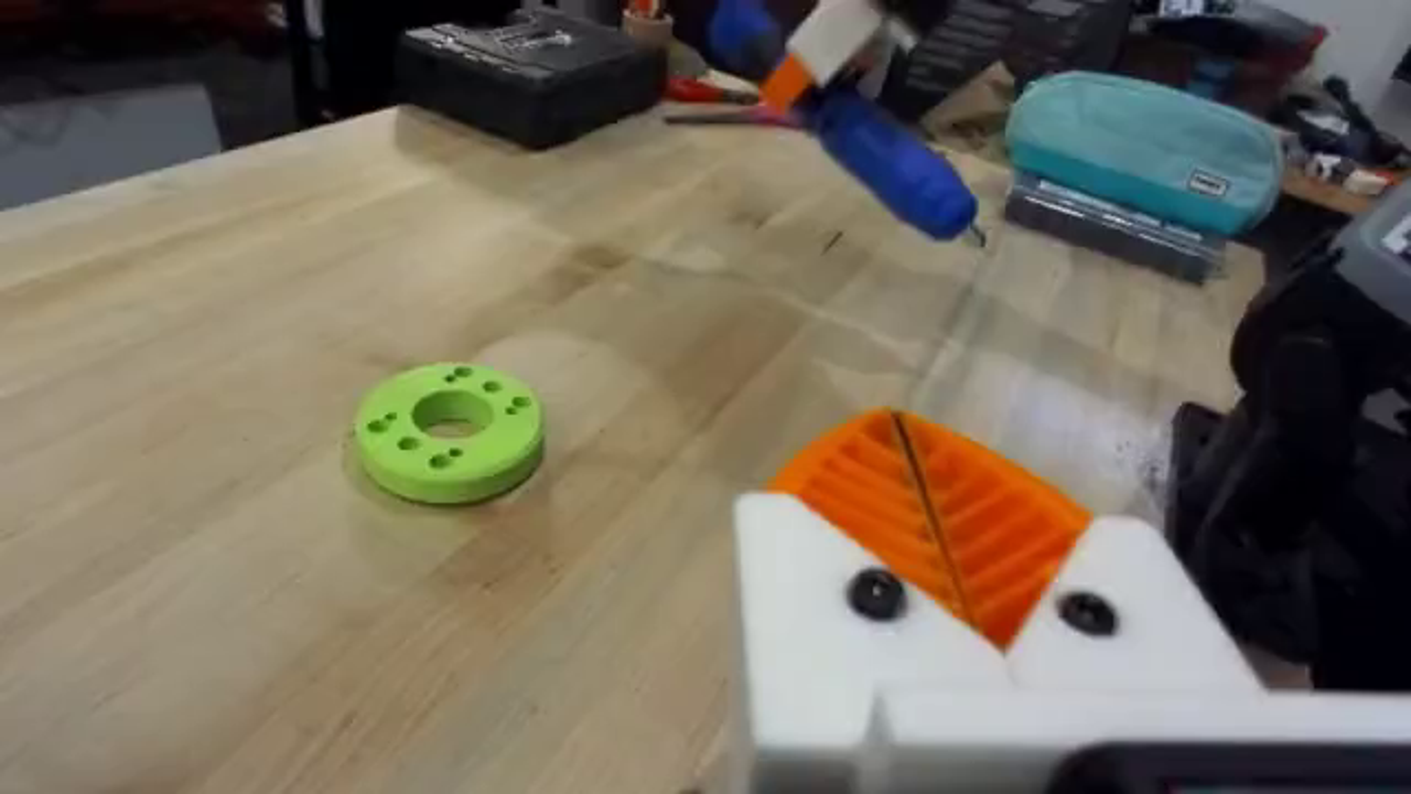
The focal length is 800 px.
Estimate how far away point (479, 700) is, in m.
0.299
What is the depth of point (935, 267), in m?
0.661
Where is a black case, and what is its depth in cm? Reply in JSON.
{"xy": [541, 78], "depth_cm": 68.8}
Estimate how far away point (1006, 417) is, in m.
0.504
